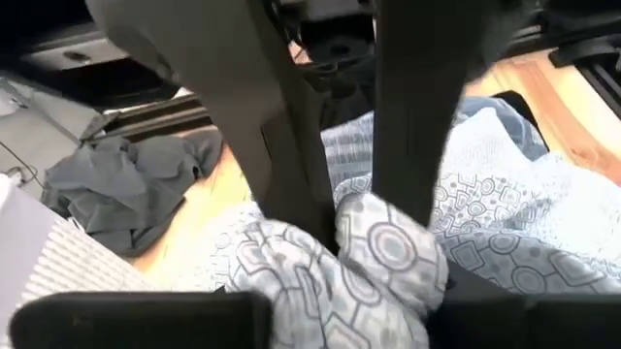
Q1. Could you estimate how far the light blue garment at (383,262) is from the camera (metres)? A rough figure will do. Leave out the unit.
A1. 0.06

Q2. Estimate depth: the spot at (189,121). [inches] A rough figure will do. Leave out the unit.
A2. 19

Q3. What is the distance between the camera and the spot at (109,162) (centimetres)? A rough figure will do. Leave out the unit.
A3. 42

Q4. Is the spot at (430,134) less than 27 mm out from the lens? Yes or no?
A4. No

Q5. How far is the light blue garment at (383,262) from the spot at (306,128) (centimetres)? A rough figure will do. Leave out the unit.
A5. 3

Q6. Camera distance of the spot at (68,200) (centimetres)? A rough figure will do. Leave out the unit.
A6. 41

